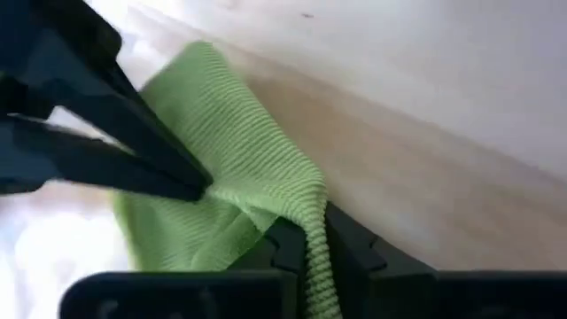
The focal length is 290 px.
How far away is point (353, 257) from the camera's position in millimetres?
64

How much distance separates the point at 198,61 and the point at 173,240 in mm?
73

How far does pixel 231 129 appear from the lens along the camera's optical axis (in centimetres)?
10.9

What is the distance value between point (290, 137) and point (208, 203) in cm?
4.1

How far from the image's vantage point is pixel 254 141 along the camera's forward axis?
0.106 m

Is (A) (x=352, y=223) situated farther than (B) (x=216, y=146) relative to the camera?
No

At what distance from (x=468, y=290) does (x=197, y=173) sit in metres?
0.088

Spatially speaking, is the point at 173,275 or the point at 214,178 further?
the point at 214,178

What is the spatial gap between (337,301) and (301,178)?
0.130 ft

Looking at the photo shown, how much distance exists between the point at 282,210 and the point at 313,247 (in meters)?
0.017

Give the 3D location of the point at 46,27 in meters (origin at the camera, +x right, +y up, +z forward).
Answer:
(-0.067, 0.037, 0.079)

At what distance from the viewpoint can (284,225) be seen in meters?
0.081

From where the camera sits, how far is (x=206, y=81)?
113mm

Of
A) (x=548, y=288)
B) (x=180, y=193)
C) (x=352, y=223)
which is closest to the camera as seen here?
(x=548, y=288)

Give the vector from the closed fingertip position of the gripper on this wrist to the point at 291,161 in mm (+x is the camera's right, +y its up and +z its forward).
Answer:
(-8, 19, -8)

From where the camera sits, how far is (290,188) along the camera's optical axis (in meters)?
0.096

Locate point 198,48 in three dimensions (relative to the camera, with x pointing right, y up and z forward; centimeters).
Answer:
(-3.5, 4.6, 11.6)

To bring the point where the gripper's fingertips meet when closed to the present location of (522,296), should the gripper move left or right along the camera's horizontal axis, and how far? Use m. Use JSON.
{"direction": "right", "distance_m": 0.019}

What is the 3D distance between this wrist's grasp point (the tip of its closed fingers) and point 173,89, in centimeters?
7.4

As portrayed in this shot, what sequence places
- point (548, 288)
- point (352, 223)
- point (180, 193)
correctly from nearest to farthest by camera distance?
point (548, 288)
point (352, 223)
point (180, 193)

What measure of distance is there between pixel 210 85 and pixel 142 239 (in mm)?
73

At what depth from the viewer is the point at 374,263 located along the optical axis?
6.1cm

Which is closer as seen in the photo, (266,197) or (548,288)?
(548,288)

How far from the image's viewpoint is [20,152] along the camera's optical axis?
0.229 ft

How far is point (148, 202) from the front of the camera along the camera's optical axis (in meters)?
0.122

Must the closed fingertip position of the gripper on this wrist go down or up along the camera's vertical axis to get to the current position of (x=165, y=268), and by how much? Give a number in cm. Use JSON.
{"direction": "down", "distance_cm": 2.5}

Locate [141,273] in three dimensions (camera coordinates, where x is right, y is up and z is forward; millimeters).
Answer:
(-18, -14, 35)
